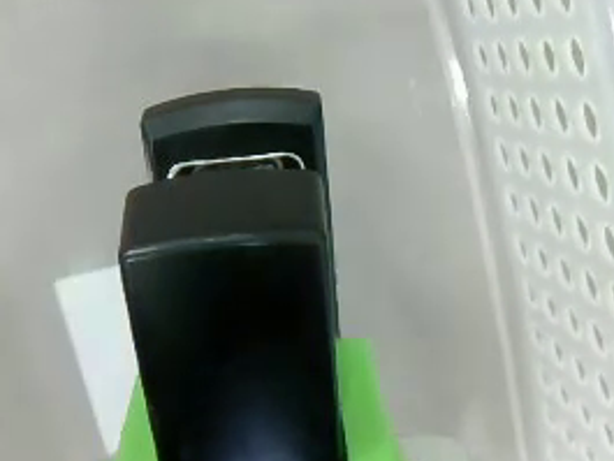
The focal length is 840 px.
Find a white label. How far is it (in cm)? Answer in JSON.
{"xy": [84, 323], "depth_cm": 21.2}
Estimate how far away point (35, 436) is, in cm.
21.7
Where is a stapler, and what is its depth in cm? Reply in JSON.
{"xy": [235, 434], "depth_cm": 10.9}
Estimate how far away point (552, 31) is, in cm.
14.9
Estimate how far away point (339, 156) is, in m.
0.205
